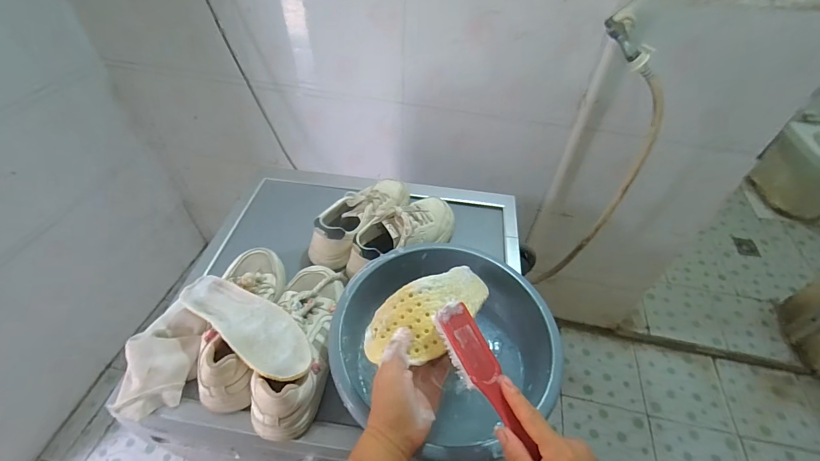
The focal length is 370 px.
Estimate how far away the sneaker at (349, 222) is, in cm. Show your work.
Opposite edges: (311, 262), (394, 179)
Physical size parallel to the image plane ≈ 22.3 cm
Apparent size = √((394 − 311)² + (262 − 179)²) = 117 px
Depth = focal length × physical size ÷ apparent size = 370 × 22.3 ÷ 117 = 70.5 cm
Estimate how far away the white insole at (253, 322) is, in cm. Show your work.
Opposite edges: (201, 277), (305, 374)
Physical size parallel to the image plane ≈ 19.7 cm
Apparent size = √((305 − 201)² + (374 − 277)²) = 142 px
Depth = focal length × physical size ÷ apparent size = 370 × 19.7 ÷ 142 = 51.3 cm
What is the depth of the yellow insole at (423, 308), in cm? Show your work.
Opposite edges: (469, 267), (376, 365)
Physical size parallel to the image plane ≈ 16.4 cm
Apparent size = √((469 − 376)² + (365 − 267)²) = 135 px
Depth = focal length × physical size ÷ apparent size = 370 × 16.4 ÷ 135 = 44.9 cm
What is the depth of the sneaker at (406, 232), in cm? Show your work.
Opposite edges: (350, 251), (453, 213)
Physical size parallel to the image plane ≈ 20.1 cm
Apparent size = √((453 − 350)² + (251 − 213)²) = 110 px
Depth = focal length × physical size ÷ apparent size = 370 × 20.1 ÷ 110 = 67.6 cm
